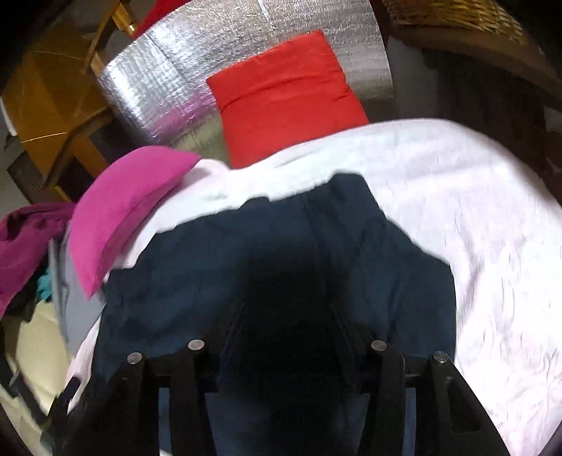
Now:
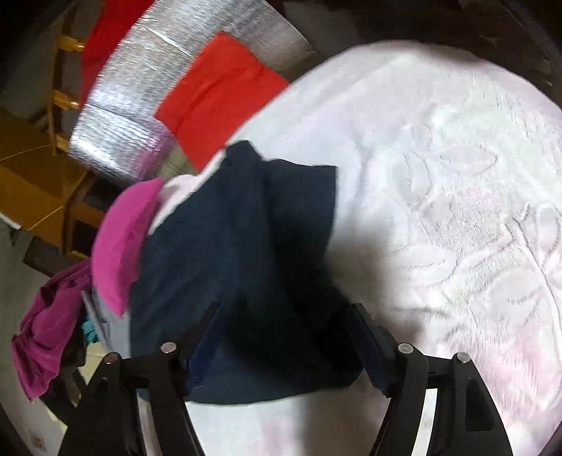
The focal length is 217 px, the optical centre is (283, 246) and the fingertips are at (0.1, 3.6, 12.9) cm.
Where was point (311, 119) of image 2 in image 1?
[414, 187]
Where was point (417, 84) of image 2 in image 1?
[512, 203]
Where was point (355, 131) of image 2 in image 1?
[463, 228]
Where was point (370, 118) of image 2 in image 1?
[475, 221]
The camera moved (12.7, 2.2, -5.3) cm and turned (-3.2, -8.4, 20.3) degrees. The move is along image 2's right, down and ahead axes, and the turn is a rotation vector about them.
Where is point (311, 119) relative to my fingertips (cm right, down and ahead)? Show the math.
Same point in image 1: (414, 187)
Lens distortion: too large to triangulate
Depth by eye ≈ 26.2 cm
Right of the camera ≈ 3.8 cm
Down from the camera ≈ -17.6 cm
Offset = (right, down, depth) − fingertips = (3.8, -17.6, 26.2) − (0.1, 3.6, 12.9) = (3.7, -21.2, 13.3) cm
Between the fingers? no
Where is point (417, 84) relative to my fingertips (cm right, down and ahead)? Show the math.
Same point in image 1: (512, 203)
Lens distortion: too large to triangulate
Depth by eye ≈ 15.1 cm
Right of the camera ≈ 14.6 cm
Down from the camera ≈ -17.8 cm
Offset = (right, down, depth) − fingertips = (14.6, -17.8, 15.1) − (0.1, 3.6, 12.9) = (14.5, -21.4, 2.2) cm
Between the fingers? no
